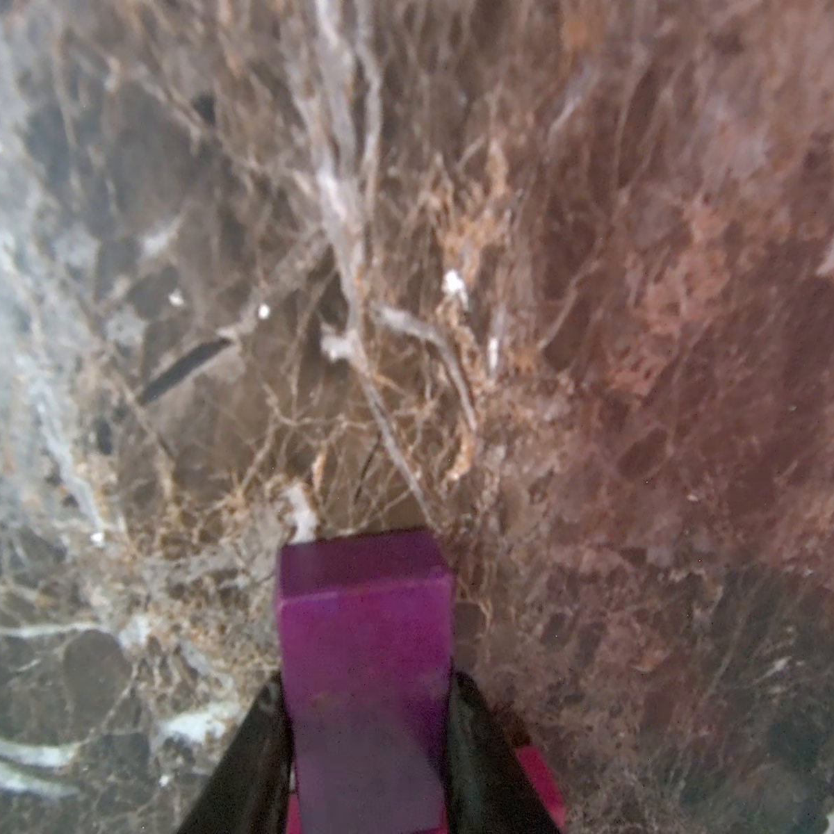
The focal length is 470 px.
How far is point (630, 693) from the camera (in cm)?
11.5
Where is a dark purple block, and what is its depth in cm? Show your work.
Location: (362, 592)
Endpoints: (283, 682), (448, 682)
Apparent size = 448 − 283 = 165 px
Actual size ≈ 2.9 cm
Depth = focal length × actual size ÷ apparent size = 470 × 2.9 ÷ 165 = 8.3 cm
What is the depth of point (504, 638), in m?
0.102
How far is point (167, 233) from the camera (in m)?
0.065
